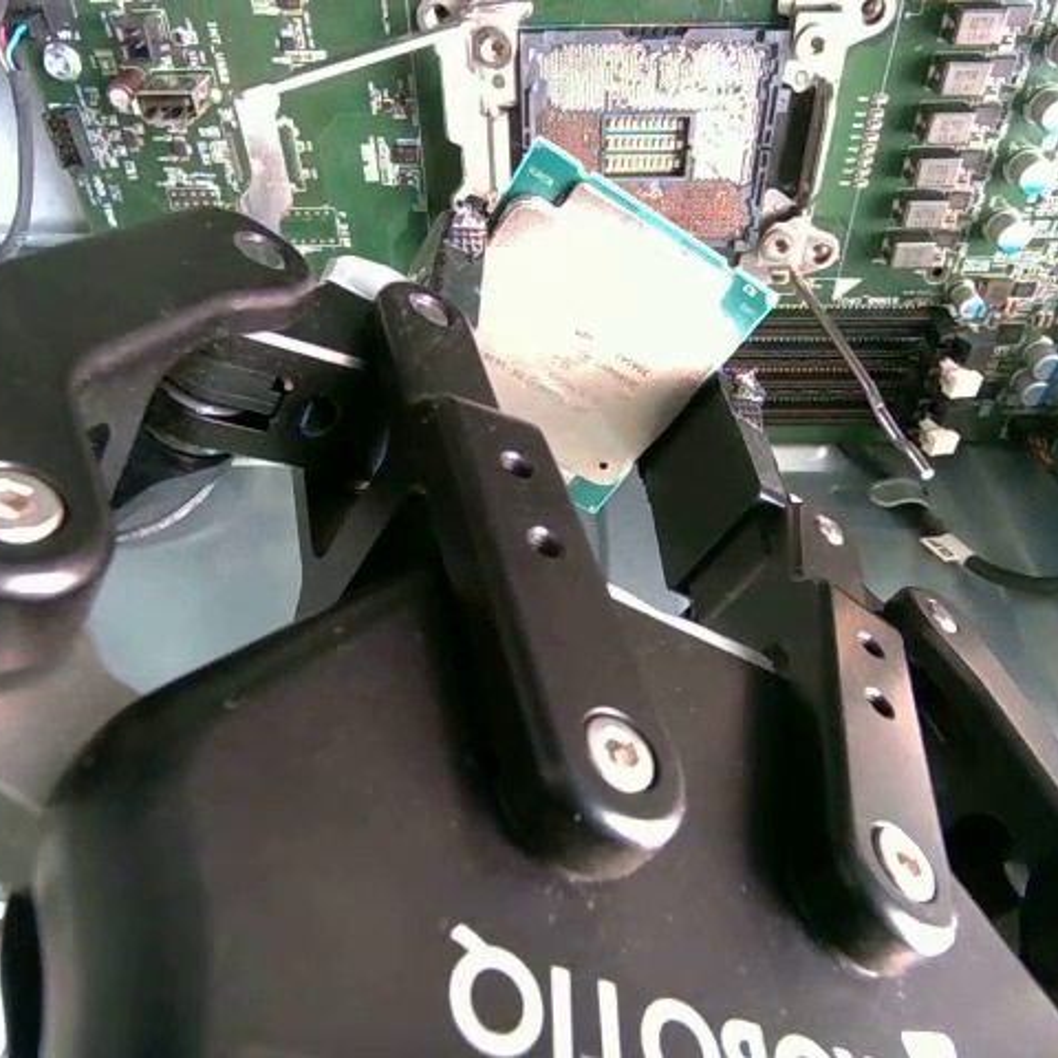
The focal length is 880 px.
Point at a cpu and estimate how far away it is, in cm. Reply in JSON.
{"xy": [611, 329], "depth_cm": 14.6}
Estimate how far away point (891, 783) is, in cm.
8.4
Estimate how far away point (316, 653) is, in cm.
7.2
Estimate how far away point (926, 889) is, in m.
0.075
